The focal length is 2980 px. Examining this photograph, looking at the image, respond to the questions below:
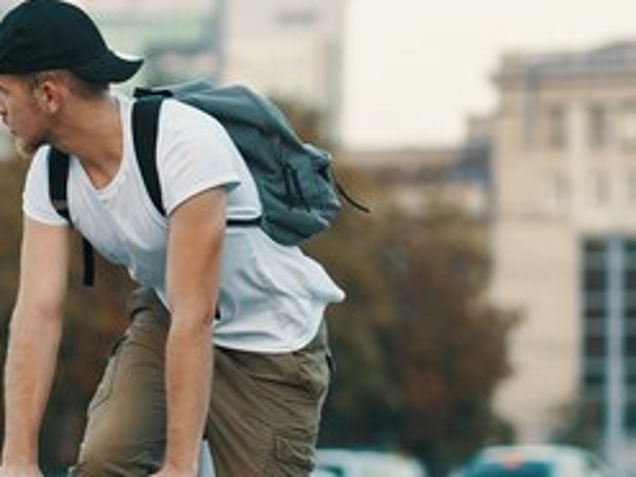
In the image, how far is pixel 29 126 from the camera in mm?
5840

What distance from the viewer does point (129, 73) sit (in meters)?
5.83

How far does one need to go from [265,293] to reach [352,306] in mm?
66687

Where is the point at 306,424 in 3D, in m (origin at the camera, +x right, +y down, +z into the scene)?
(-0.02, 0.39, 6.29)

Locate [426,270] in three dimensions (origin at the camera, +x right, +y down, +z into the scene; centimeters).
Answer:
(287, 84, 7863)

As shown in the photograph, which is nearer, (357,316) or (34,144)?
(34,144)

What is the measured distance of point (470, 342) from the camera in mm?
78121

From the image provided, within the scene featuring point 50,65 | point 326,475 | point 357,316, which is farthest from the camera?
point 357,316

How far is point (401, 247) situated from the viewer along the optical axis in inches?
3136

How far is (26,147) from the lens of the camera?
596 centimetres

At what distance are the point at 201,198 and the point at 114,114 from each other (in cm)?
25

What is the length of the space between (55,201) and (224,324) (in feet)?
1.54

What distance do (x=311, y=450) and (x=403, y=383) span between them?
71.1 meters

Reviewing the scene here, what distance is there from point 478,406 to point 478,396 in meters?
0.53

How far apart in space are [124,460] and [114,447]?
3cm

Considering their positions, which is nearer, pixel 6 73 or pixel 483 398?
pixel 6 73

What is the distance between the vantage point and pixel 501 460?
37.8 m

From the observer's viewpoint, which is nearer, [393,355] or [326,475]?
[326,475]

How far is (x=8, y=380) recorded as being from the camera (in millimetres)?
5874

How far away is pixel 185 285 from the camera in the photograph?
5.85 metres

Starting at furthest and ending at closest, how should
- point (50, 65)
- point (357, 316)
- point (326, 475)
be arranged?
1. point (357, 316)
2. point (326, 475)
3. point (50, 65)

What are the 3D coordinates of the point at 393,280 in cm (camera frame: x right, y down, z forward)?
(200, 112, 7904)

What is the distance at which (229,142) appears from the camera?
6.00 meters
